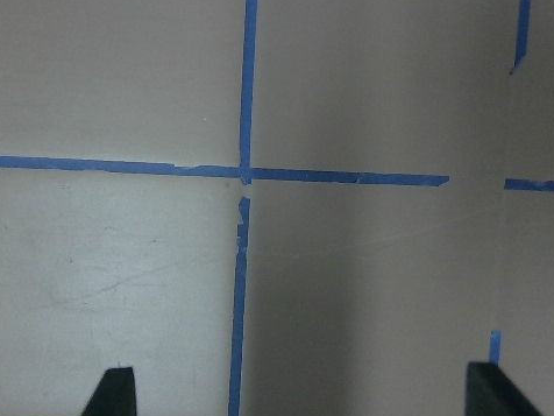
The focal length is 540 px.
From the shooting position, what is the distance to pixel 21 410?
491 millimetres

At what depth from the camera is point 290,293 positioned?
0.498 m

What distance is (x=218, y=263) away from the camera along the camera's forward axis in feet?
1.608

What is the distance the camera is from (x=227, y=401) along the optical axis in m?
0.505

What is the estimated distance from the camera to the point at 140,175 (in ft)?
1.561

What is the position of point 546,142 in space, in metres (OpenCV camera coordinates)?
(0.246, -0.060, 0.501)

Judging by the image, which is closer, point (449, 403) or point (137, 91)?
point (137, 91)

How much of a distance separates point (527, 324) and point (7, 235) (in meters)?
0.483

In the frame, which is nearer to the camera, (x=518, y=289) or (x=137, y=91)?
(x=137, y=91)

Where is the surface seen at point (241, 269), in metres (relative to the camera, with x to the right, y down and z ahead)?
(-0.032, 0.056, 0.492)

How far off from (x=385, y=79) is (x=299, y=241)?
0.541ft

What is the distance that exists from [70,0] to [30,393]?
1.157 feet

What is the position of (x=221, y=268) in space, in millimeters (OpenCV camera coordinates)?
(-50, 55, 491)

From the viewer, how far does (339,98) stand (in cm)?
48.2

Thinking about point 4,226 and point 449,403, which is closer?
point 4,226

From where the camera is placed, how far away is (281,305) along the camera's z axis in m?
0.499

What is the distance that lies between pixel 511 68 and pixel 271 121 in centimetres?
22.2

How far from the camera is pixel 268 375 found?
505 mm

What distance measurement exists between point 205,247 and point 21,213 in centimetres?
16.6

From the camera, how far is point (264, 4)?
46.8cm

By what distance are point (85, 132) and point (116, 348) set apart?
197 mm
